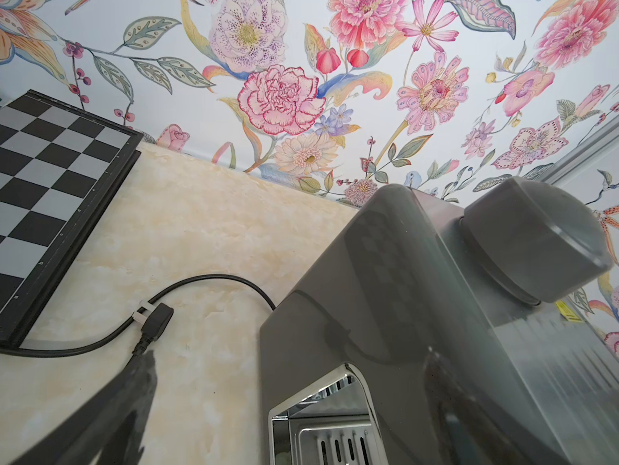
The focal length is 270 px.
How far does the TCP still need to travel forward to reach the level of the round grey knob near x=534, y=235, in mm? Approx. 68 millimetres.
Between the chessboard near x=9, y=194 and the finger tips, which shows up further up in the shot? The chessboard near x=9, y=194.
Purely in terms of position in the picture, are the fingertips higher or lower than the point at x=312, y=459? Higher.
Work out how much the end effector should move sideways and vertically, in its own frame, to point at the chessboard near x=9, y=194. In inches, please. Left: 12.0 inches, down: 1.0 inches.
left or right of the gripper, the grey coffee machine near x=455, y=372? Right.
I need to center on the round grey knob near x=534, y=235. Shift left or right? Right.
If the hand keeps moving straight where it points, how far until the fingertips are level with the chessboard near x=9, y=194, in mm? Approx. 210 millimetres.
